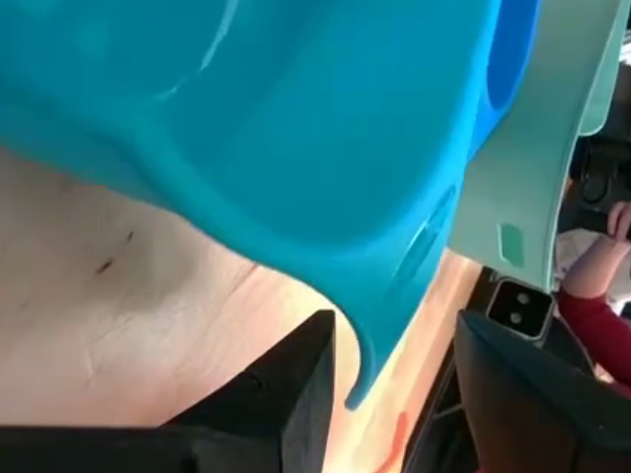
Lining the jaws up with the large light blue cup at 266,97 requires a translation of 1.0in left and 2.0in up.
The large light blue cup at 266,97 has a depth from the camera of 3.5in.
